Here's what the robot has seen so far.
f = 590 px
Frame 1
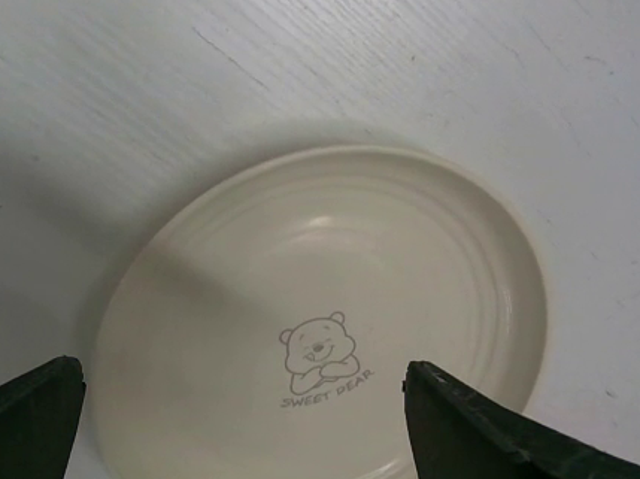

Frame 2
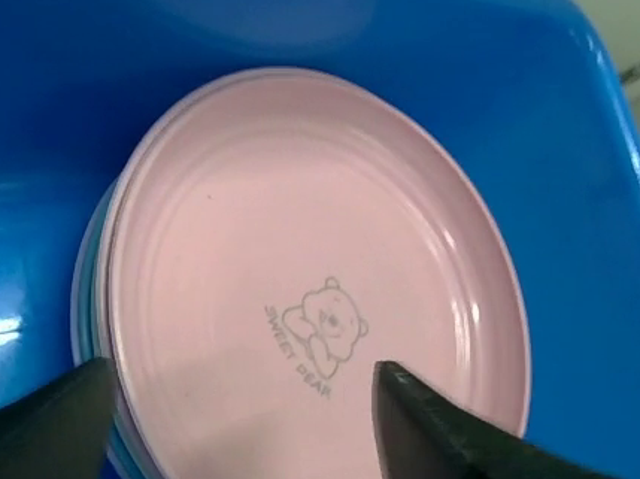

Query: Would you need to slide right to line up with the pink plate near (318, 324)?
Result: Yep
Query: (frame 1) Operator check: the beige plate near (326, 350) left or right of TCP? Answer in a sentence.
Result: Pretty sure it's right.
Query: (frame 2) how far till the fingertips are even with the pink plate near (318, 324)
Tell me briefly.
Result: 6.5 cm along the approach axis.
